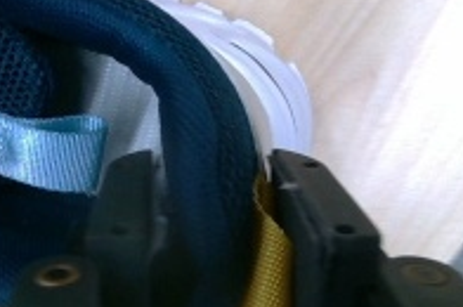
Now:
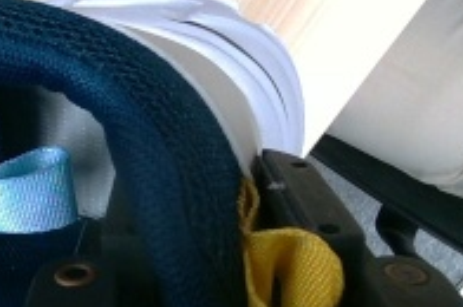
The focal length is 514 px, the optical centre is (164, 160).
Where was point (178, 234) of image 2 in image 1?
moved
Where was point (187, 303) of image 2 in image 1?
moved
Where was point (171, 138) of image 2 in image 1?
moved
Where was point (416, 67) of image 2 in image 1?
out of view
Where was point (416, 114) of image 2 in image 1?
out of view
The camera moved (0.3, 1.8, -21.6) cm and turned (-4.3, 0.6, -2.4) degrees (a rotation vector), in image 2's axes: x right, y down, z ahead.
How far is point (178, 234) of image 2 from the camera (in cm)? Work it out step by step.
Same point in image 1: it moved, so can't triangulate
Estimated depth ≈ 7.7 cm
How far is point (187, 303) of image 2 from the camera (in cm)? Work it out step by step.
Same point in image 1: it moved, so can't triangulate
Estimated depth ≈ 7.6 cm
